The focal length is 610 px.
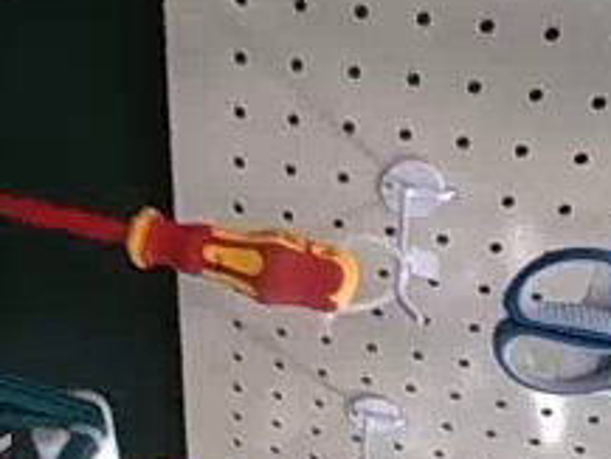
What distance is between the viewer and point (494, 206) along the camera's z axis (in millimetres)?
320

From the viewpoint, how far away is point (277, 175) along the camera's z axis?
334 mm

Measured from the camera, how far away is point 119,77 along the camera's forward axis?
33.8 cm

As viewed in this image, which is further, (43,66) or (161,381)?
(161,381)

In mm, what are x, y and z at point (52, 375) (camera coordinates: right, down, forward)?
(-202, 117, 489)

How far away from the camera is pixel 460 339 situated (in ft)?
1.21

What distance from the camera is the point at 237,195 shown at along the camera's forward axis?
346 mm

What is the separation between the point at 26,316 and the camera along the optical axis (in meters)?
0.46

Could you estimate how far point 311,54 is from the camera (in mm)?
296

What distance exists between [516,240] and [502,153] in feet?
0.17

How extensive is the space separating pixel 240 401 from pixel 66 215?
21.2cm

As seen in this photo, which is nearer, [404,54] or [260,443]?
[404,54]

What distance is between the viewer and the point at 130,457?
0.53m

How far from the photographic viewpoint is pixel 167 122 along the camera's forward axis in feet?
1.14

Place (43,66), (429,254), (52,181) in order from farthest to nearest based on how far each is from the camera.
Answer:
(52,181), (43,66), (429,254)

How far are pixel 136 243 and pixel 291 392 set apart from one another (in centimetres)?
19.7

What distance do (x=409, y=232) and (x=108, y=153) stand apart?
0.603ft

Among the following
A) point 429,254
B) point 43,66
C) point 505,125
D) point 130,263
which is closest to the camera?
point 429,254

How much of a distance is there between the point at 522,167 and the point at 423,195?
5.1cm

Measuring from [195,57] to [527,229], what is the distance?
0.639ft

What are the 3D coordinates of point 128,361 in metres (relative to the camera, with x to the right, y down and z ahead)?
(-0.134, 0.100, 0.463)

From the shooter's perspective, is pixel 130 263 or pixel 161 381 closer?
pixel 130 263

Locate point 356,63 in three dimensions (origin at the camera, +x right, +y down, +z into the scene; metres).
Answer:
(0.025, -0.081, 0.294)
